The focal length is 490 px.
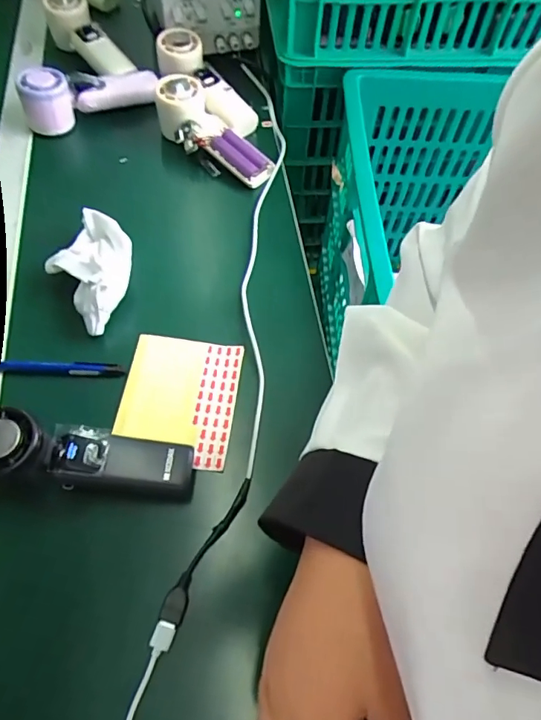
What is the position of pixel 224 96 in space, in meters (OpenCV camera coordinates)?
(-0.056, -0.324, 0.600)

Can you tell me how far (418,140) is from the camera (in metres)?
0.680

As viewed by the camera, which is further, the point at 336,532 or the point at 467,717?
the point at 336,532

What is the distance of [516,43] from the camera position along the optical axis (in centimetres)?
60.5

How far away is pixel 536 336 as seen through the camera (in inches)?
5.60

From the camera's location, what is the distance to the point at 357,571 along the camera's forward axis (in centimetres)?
21.6

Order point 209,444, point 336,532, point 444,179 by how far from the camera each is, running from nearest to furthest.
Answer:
1. point 336,532
2. point 209,444
3. point 444,179

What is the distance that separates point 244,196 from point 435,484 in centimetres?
48.5

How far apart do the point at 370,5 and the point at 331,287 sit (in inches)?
13.64

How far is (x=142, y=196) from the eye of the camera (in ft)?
1.965

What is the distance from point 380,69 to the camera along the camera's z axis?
1.951 feet

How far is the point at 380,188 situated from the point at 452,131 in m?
0.126

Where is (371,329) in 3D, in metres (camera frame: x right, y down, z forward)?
(0.058, -0.017, 0.279)

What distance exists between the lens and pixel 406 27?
611mm

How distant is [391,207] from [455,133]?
0.490 feet

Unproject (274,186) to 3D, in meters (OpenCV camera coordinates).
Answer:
(0.005, -0.209, 0.588)

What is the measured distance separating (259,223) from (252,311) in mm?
108

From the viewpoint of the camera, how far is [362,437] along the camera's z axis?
0.252 meters

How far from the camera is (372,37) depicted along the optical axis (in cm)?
59.9

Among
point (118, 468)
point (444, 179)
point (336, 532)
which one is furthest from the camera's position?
point (444, 179)

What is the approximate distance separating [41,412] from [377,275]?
33.9cm

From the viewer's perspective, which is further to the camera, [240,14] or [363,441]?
[240,14]

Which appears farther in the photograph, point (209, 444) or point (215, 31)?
point (215, 31)
